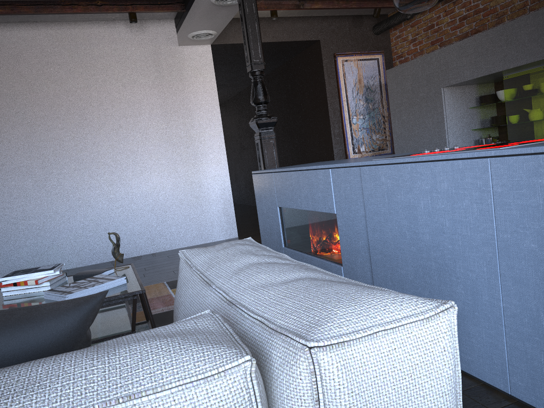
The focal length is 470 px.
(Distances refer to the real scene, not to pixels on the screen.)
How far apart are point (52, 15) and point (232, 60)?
100 inches

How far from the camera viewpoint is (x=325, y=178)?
262cm

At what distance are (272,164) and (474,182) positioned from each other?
8.52 ft

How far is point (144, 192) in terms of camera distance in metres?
5.60

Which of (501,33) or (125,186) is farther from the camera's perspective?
(125,186)

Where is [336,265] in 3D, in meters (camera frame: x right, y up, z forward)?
(0.36, -0.33, 2.66)

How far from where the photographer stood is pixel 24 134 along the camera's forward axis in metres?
5.13

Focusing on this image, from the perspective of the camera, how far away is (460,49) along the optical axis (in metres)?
4.57

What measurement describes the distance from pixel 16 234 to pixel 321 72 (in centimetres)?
426

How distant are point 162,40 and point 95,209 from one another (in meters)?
2.14

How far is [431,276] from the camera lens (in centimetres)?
188

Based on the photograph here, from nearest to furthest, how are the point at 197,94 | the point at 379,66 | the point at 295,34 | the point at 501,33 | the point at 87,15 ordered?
the point at 501,33, the point at 87,15, the point at 197,94, the point at 295,34, the point at 379,66

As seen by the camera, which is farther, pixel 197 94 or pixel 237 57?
pixel 237 57

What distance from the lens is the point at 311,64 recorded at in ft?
21.8

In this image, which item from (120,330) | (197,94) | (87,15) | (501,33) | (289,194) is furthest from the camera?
(197,94)

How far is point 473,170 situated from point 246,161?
8701 mm

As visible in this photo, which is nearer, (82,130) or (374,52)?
(82,130)

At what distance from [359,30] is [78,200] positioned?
4.30m

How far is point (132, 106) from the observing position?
5502 millimetres

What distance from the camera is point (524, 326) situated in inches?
58.7

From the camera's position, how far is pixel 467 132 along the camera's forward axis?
5.04 metres

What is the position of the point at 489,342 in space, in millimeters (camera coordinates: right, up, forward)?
(759, -472, 1644)

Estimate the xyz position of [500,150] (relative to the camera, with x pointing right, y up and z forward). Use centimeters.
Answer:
(71, 18, 147)
